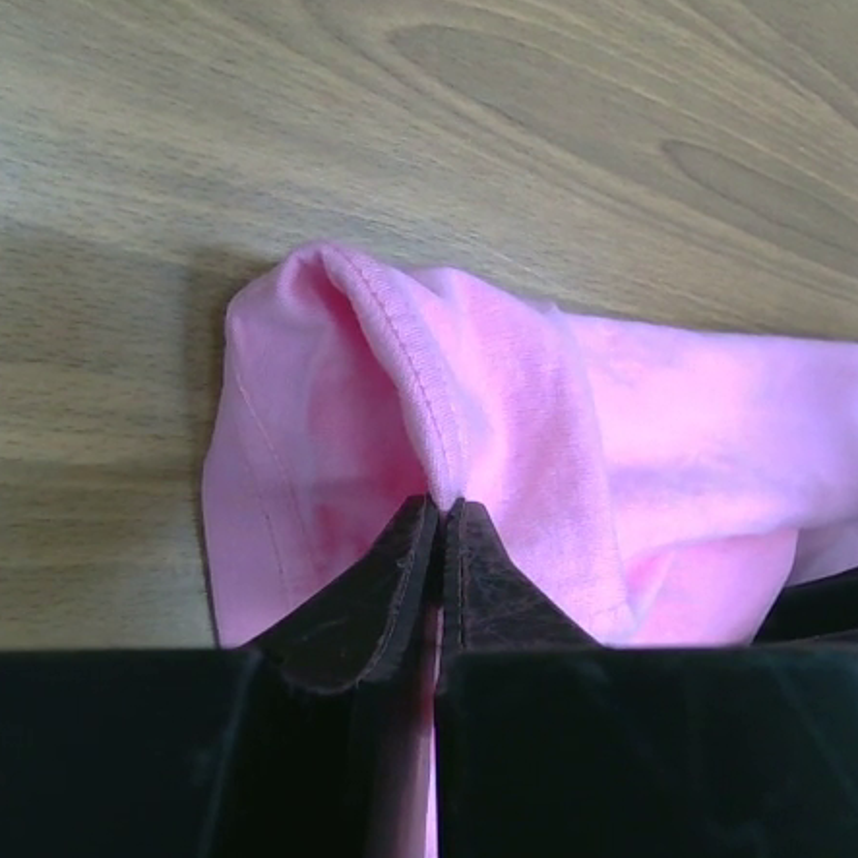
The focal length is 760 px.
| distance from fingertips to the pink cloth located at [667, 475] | 102 mm |
